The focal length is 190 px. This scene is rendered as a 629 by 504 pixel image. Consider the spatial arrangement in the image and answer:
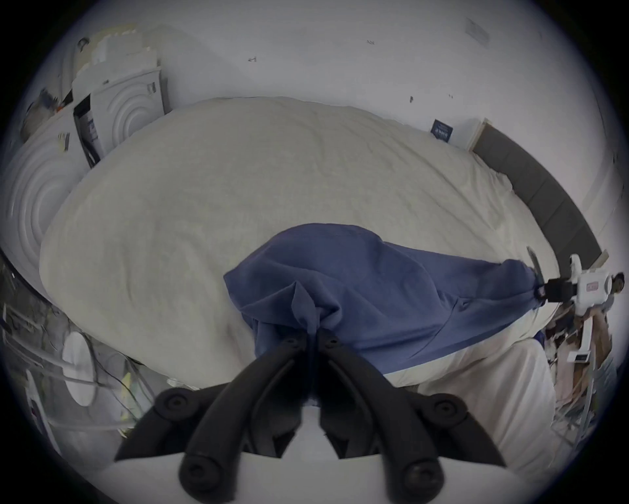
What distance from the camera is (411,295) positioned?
18.5 centimetres

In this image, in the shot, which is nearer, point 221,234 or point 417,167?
point 221,234

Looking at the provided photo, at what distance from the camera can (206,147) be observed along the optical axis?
1.114 ft

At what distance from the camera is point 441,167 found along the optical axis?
0.474 meters

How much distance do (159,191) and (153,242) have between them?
0.405 feet

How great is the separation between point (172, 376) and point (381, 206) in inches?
14.29

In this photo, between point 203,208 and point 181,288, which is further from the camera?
point 203,208

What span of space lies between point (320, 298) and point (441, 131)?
4.864 ft

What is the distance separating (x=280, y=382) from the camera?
0.210ft

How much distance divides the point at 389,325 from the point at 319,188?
225 millimetres

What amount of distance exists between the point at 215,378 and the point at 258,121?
622 mm

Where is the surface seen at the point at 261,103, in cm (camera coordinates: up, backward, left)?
(67.5, -64.4, 24.1)

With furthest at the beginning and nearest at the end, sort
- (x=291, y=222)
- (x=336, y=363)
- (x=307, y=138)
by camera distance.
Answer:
(x=307, y=138)
(x=291, y=222)
(x=336, y=363)

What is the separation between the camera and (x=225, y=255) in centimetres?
19.7

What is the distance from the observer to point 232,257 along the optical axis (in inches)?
7.76

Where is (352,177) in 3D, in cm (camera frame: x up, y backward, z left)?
(14.0, -32.6, -7.1)

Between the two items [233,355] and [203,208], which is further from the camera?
[203,208]

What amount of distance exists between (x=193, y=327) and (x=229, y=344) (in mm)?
41

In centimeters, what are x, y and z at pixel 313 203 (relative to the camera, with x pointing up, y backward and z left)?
(7.2, -26.6, 0.3)

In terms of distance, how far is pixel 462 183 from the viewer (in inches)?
17.71

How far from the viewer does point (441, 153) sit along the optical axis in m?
0.600

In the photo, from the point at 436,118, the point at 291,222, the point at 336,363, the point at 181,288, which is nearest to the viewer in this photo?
the point at 336,363

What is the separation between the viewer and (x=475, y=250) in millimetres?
282
